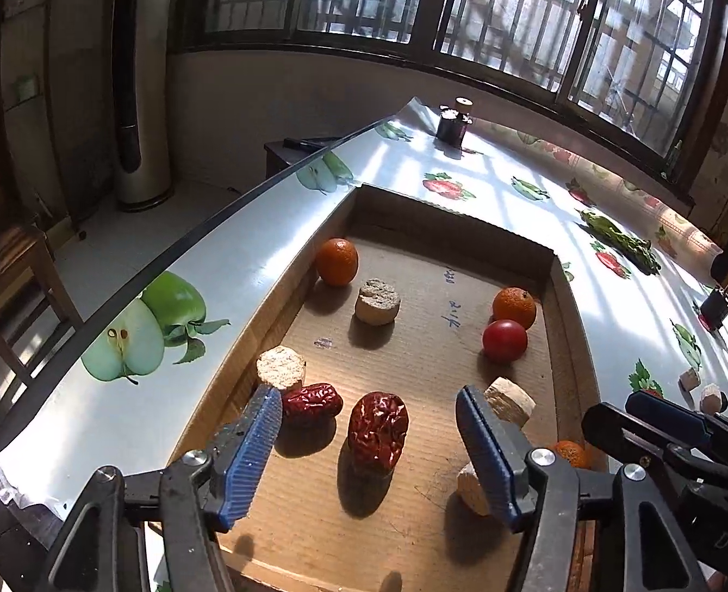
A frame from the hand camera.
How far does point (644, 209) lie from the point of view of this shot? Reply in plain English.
The depth is 532 mm.
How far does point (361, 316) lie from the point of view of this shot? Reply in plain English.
The depth is 216 mm.
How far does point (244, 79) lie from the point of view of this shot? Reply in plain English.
The depth is 1261 mm.
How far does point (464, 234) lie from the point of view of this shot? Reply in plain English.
The depth is 294 mm.
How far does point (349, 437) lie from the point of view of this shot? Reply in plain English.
The depth is 149 mm.
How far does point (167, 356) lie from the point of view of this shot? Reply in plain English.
The depth is 171 mm.
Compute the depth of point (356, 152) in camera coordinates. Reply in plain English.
Depth: 414 mm.
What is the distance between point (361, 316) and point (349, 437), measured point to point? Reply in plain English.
That's roughly 86 mm.
